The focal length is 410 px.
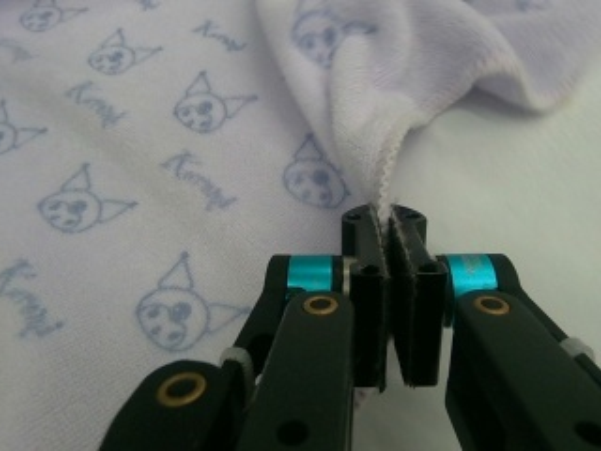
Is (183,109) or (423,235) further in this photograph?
(183,109)

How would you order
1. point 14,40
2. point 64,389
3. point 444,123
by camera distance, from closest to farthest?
point 64,389
point 444,123
point 14,40

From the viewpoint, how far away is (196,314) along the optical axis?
0.385 feet

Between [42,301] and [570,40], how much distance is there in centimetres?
19.5

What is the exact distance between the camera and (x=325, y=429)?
4.6 centimetres

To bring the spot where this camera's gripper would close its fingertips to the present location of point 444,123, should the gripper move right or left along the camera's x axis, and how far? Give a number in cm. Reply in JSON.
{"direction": "right", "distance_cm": 3.1}

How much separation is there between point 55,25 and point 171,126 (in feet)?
0.31

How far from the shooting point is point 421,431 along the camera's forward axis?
90 millimetres

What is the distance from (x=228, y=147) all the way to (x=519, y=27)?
0.12 metres

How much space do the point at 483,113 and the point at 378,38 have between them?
0.153 ft

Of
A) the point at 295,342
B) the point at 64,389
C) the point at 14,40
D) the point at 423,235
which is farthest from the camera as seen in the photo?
the point at 14,40

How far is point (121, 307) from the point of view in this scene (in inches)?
4.80

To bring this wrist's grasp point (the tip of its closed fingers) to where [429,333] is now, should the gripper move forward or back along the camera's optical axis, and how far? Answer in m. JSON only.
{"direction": "back", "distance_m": 0.037}

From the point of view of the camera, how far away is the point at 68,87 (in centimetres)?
17.3

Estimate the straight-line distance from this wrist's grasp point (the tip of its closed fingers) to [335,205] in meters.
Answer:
0.01

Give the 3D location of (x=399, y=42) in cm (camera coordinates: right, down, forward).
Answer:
(2.8, -5.3, 11.5)

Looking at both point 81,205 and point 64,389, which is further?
point 81,205

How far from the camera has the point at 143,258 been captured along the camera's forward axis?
129 millimetres

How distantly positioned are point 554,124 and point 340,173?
0.257 ft

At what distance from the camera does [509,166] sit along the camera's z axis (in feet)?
0.41

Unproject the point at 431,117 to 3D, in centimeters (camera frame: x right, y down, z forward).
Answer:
(4.3, -3.6, 13.1)

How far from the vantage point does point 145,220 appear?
135mm

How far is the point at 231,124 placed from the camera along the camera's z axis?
0.497 ft

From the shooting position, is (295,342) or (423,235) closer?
(295,342)

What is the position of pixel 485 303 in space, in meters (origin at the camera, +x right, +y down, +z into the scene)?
(0.032, 0.013, 0.067)

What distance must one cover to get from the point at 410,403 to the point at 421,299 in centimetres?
2.7

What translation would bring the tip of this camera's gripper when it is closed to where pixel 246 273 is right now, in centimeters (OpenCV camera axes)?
(-3.4, 0.8, 1.0)
